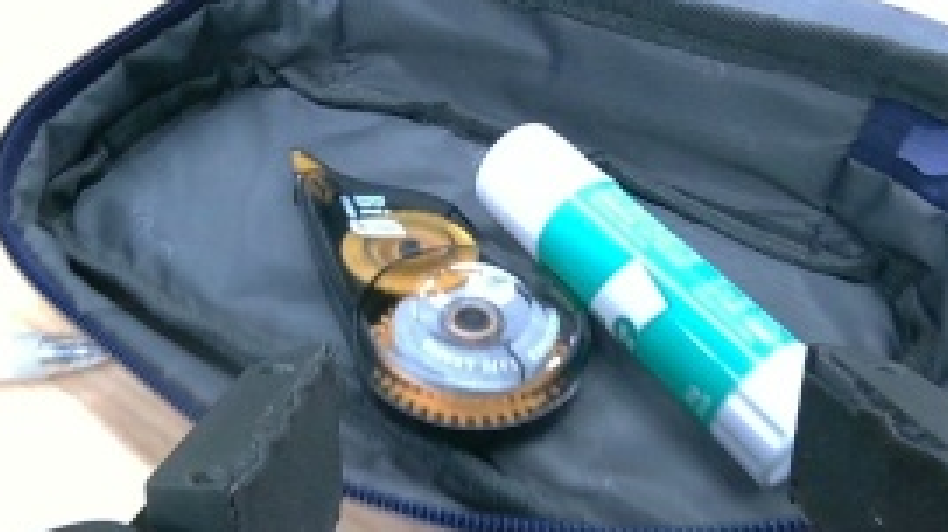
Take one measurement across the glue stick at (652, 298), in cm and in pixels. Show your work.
Physical size ≈ 2.3 cm
Opposite edges: (616, 335), (695, 256)
Size in the image = √((695 - 616)² + (335 - 256)²) = 112 px
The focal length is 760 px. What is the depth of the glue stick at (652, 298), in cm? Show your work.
Depth = focal length × physical size / size in the image = 760 × 2.3 / 112 = 15.6 cm
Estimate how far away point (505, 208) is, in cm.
18.0
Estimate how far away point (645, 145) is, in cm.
19.6
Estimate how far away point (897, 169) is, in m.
0.164
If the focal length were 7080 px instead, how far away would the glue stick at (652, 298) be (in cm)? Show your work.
Depth = focal length × physical size / size in the image = 7080 × 2.3 / 112 = 145.4 cm
